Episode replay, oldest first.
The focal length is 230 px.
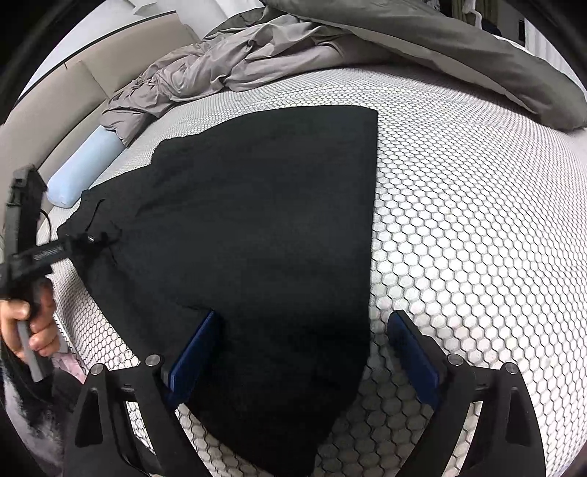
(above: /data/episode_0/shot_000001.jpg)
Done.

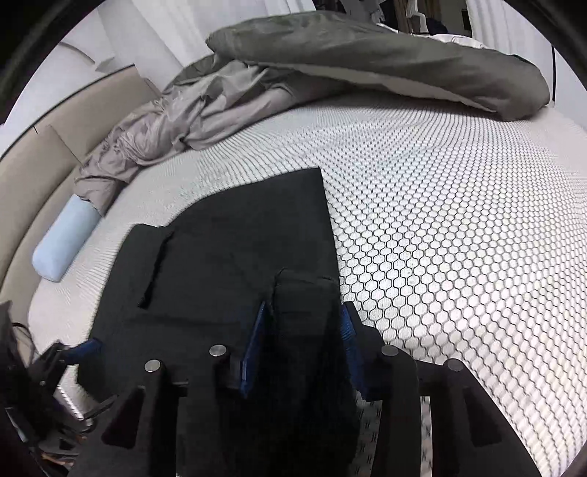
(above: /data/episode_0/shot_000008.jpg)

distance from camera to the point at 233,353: 3.1 inches.
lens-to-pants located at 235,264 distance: 7.1 inches.
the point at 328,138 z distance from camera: 13.7 inches.
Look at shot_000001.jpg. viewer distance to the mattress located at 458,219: 5.8 inches.
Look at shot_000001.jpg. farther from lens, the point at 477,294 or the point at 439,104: The point at 439,104.
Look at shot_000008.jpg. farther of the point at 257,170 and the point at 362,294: The point at 257,170.
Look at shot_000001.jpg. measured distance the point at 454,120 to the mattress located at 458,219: 8.1 inches.
